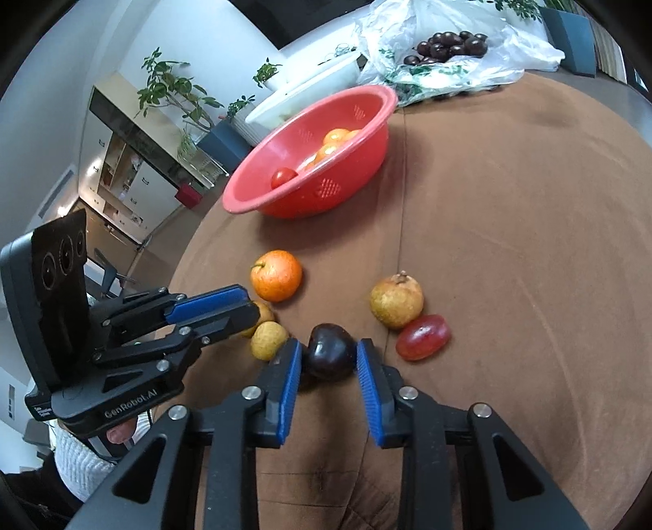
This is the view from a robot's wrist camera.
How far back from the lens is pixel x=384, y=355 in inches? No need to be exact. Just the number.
5

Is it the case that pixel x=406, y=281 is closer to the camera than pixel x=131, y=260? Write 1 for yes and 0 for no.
1

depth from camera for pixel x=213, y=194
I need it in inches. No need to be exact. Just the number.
97

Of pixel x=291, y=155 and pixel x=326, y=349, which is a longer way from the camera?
pixel x=291, y=155

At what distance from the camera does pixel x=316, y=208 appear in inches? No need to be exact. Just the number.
8

